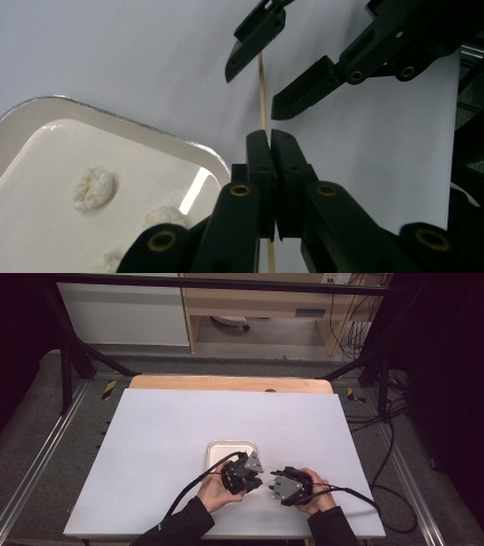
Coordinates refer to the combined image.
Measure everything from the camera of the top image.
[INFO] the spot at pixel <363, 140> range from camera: 165mm
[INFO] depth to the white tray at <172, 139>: 145mm
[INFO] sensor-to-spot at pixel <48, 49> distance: 189mm
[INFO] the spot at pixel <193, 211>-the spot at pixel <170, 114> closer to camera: the spot at pixel <193, 211>
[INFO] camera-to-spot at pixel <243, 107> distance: 173mm
